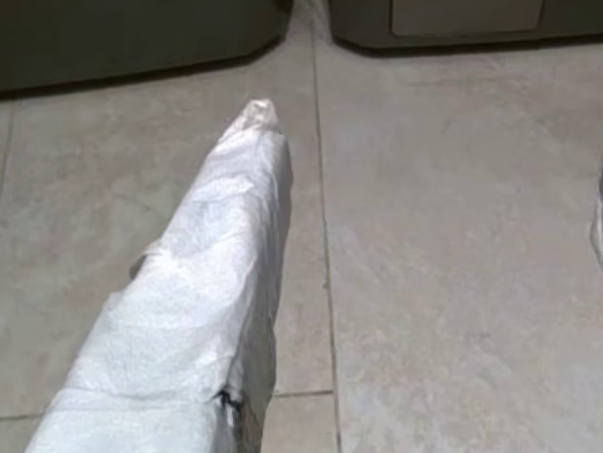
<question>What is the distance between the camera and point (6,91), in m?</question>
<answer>Approx. 0.991 meters.</answer>
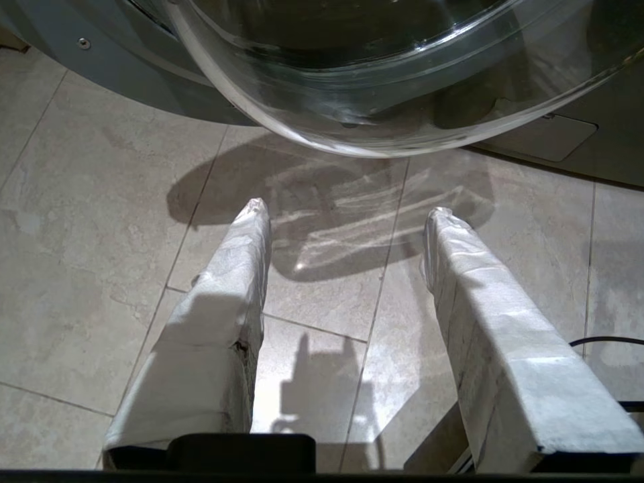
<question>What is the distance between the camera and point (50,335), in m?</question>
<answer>Approx. 0.659 meters.</answer>
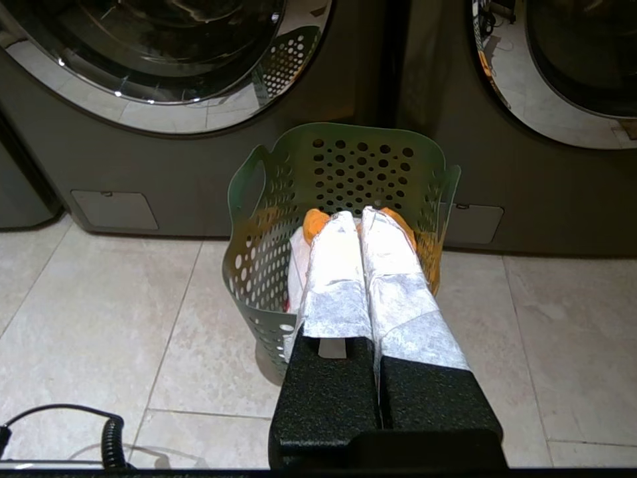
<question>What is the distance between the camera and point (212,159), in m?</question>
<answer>Approx. 0.795 meters.</answer>
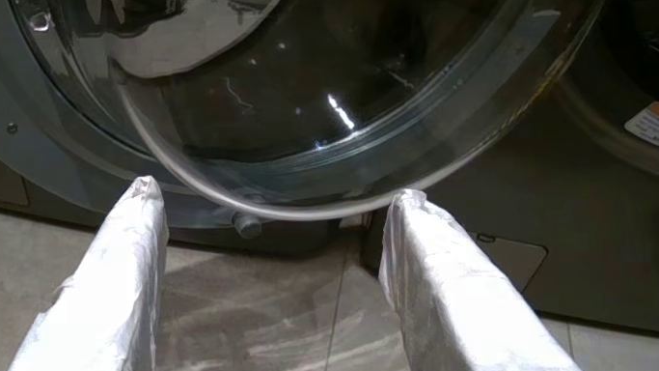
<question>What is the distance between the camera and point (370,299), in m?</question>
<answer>Approx. 0.940 meters.</answer>
